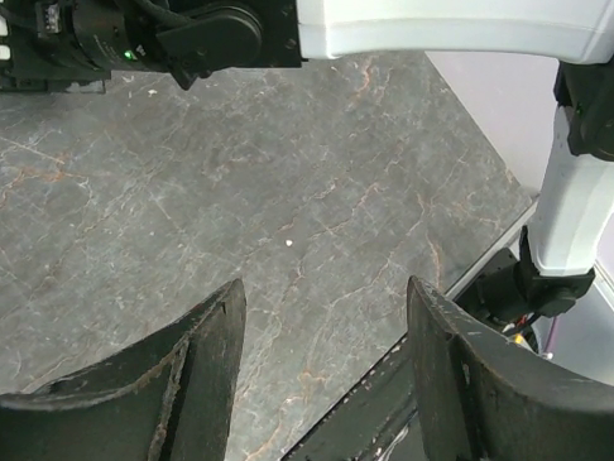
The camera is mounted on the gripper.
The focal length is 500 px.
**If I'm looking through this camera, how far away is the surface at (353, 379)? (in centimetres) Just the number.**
47.7

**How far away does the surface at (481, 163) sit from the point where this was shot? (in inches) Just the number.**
29.9

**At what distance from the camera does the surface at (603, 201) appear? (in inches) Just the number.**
15.3

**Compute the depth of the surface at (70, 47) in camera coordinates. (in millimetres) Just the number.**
318

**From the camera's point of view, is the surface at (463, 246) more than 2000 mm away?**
No

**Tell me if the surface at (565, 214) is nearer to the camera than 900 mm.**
Yes

